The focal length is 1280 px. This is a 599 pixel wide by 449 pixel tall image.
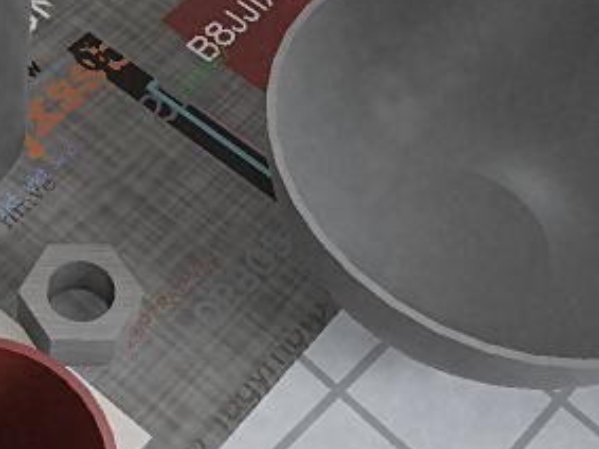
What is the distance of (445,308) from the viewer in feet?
1.623

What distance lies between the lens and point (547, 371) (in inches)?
16.19

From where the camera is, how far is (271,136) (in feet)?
1.420

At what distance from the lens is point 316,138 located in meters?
0.500

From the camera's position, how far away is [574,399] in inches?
19.30
